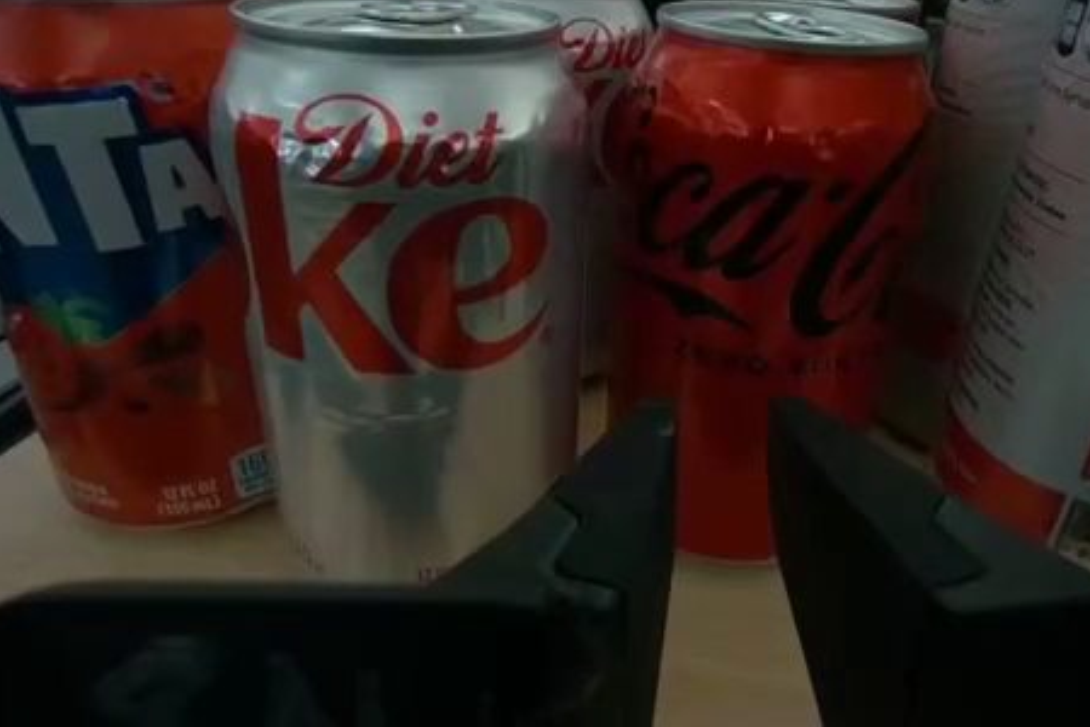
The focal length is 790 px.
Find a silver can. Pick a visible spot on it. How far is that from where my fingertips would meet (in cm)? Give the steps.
Where the fingertips would meet: at (729, 434), depth ~ 11.0 cm
Silver can: at (396, 107), depth ~ 11.3 cm
Forward = object depth - fingertip depth = 11.3 - 11.0 = 0.3 cm
Right of the fingertips ~ -4.8 cm
Down from the fingertips ~ -4.6 cm
Total distance = sqrt(forward**2 + right**2 + down**2) = sqrt(0.3**2 + (-4.8)**2 + (-4.6)**2) = 6.7 cm
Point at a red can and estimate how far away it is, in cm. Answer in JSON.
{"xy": [773, 110], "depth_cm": 13.8}
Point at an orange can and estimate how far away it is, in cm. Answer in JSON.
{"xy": [73, 39], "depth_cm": 13.0}
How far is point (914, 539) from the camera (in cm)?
6.6
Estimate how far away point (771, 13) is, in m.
0.167
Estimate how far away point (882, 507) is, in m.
0.072
